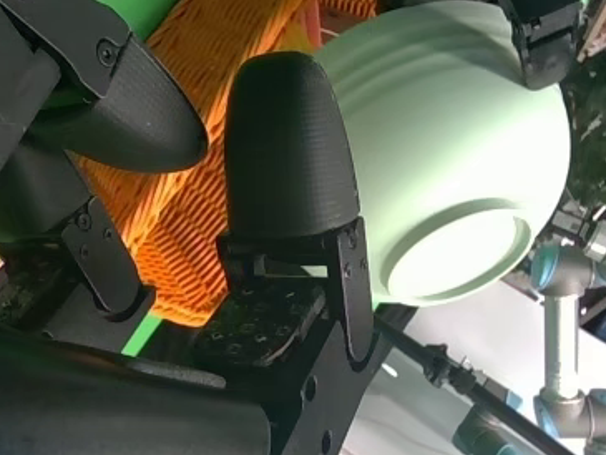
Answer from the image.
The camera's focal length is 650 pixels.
Q1. Which sits closer to the camera, point (x=497, y=34) or point (x=605, y=284), in this frame?
A1. Point (x=497, y=34)

Q2. Can you measure the bowl at (x=457, y=175) to the basket at (x=259, y=7) (cm)?
A2. 14.4 centimetres

Q3. Camera-to-bowl at (x=457, y=175) range (cm)?
A3. 34.7 centimetres

Q4. dist point (x=605, y=284) to point (x=566, y=401) (cm)?
A4. 39.1 centimetres

